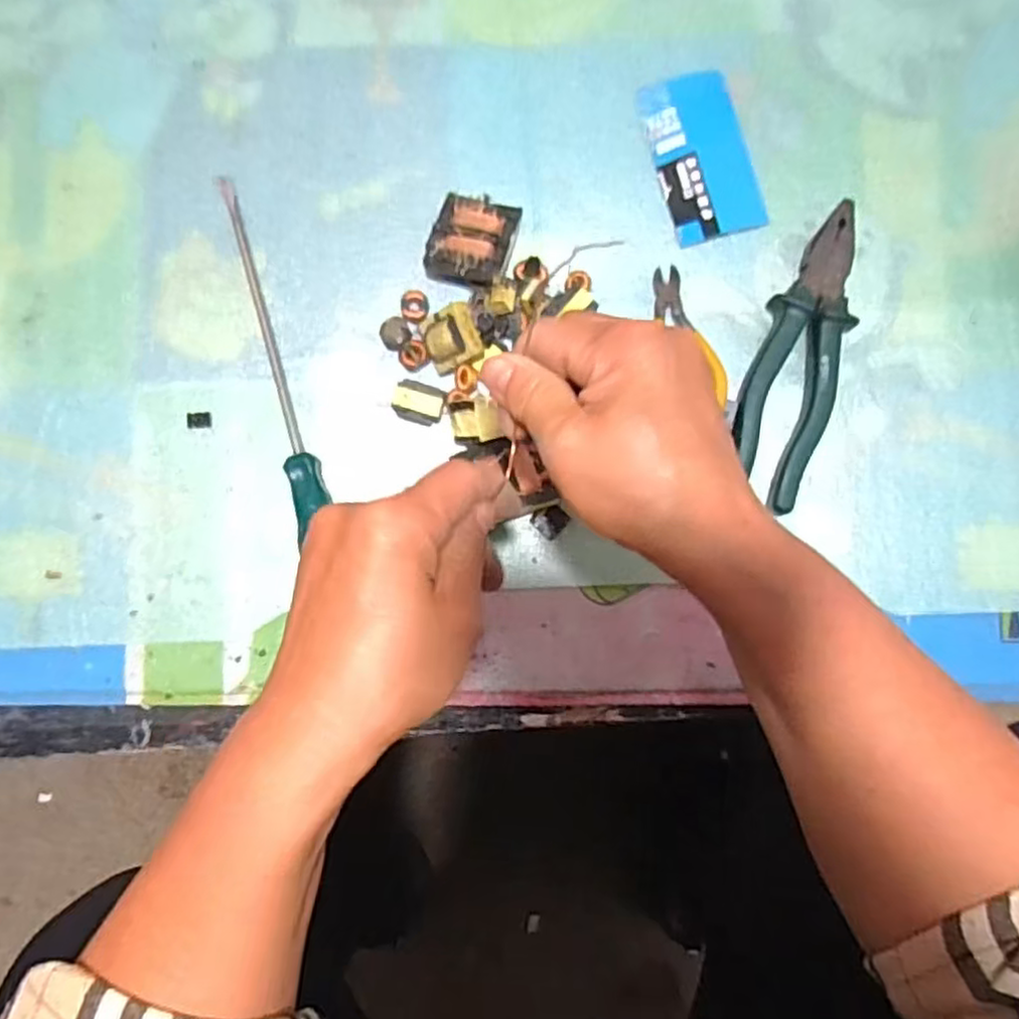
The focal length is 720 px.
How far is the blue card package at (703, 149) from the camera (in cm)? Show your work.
Edges: (675, 77), (725, 235)
Physical size parallel to the image plane ~ 10.8 cm
Apparent size = sqrt((725 - 675)**2 + (235 - 77)**2) = 166 px
Depth = focal length * physical size / apparent size = 720 * 10.8 / 166 = 46.8 cm
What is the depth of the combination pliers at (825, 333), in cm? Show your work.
Edges: (854, 220), (768, 496)
Physical size parallel to the image plane ~ 18.1 cm
Apparent size = sqrt((854 - 768)**2 + (496 - 220)**2) = 289 px
Depth = focal length * physical size / apparent size = 720 * 18.1 / 289 = 45.1 cm
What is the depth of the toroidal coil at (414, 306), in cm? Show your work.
Edges: (415, 289), (415, 324)
Physical size parallel to the image plane ~ 2.3 cm
Apparent size = 324 - 289 = 35 px
Depth = focal length * physical size / apparent size = 720 * 2.3 / 35 = 47.3 cm
